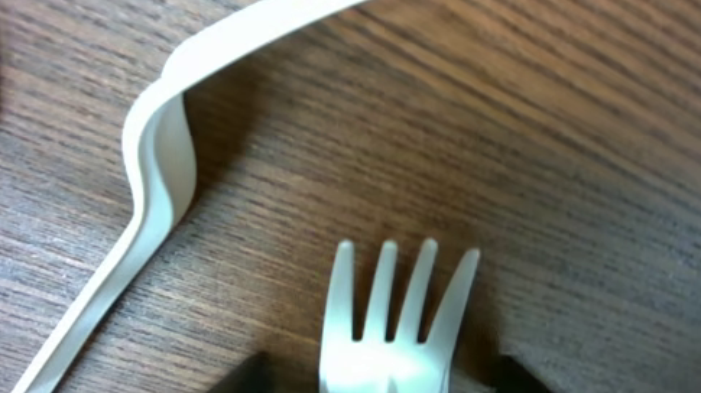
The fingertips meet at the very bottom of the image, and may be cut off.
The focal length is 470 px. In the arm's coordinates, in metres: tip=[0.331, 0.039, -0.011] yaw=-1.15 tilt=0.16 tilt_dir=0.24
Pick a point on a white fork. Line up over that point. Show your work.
White fork: at (382, 376)
Going straight down, the gripper lands at: (380, 378)
Error right in the picture ≈ 0.000 m
Error up in the picture ≈ 0.002 m
Picture right, in the arm's axes = (cos(yaw), sin(yaw)) = (cos(-1.15), sin(-1.15)) = (0.408, -0.913)
Picture up, in the arm's axes = (-sin(yaw), cos(yaw)) = (0.913, 0.408)
Move = error right × picture right + error up × picture up = 0.000 × (0.408, -0.913) + 0.002 × (0.913, 0.408) = (0.002, 0.001) m
New position = tip + move = (0.331, 0.039) + (0.002, 0.001) = (0.333, 0.040) m
Length of the move = √(0.002² + 0.001²) = 0.002 m
Lined up before moving (within 0.02 m)? 0.002 < 0.02, so yes
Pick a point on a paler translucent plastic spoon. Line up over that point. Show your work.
Paler translucent plastic spoon: at (158, 152)
Going straight down, the gripper lands at: (380, 378)
Error right in the picture ≈ -0.036 m
Error up in the picture ≈ 0.048 m
Picture right, in the arm's axes = (cos(yaw), sin(yaw)) = (cos(-1.15), sin(-1.15)) = (0.408, -0.913)
Picture up, in the arm's axes = (-sin(yaw), cos(yaw)) = (0.913, 0.408)
Move = error right × picture right + error up × picture up = -0.036 × (0.408, -0.913) + 0.048 × (0.913, 0.408) = (0.029, 0.052) m
New position = tip + move = (0.331, 0.039) + (0.029, 0.052) = (0.360, 0.091) m
Length of the move = √(0.029² + 0.052²) = 0.060 m
Lined up before moving (within 0.02 m)? 0.060 ≥ 0.02, so no
